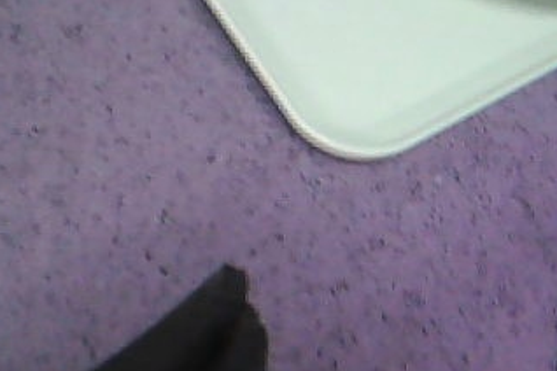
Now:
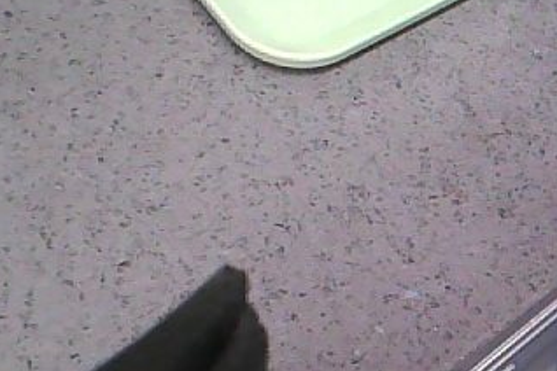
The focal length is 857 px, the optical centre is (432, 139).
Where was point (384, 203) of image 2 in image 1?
[440, 313]
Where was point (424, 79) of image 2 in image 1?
[484, 173]
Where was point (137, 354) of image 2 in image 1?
on the gripper
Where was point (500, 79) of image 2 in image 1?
out of view
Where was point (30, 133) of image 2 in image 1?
[76, 222]
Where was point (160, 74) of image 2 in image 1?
[212, 157]
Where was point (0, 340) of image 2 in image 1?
out of view
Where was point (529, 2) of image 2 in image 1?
out of view
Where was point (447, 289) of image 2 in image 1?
out of view
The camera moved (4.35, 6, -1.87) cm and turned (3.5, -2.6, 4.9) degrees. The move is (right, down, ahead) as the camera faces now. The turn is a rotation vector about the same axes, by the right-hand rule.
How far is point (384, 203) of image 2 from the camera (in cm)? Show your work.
In image 1: (440, 313)
Lens distortion: small
With the camera's turn undone = (440, 313) rotated by (-3.5, 2.6, -4.9) degrees = (497, 366)
Disparity in y = 366 - 203 = 163 px
Pixels from centre = 366 - 139 = 227 px
Depth = (focal length · move down - pixels from centre · move ahead) / disparity = (857 · 6 - 227 · (-1.87)) / 163 = (5142 - (-424.49)) / 163 = 5566.49 / 163 = 34.2 cm
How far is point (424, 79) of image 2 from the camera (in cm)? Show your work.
In image 1: (484, 173)
Lens distortion: small
With the camera's turn undone = (484, 173) rotated by (-3.5, 2.6, -4.9) degrees = (528, 220)
Disparity in y = 220 - 79 = 141 px
Pixels from centre = 220 - 139 = 81 px
Depth = (focal length · move down - pixels from centre · move ahead) / disparity = (857 · 6 - 81 · (-1.87)) / 141 = (5142 - (-151.47)) / 141 = 5293.47 / 141 = 37.5 cm
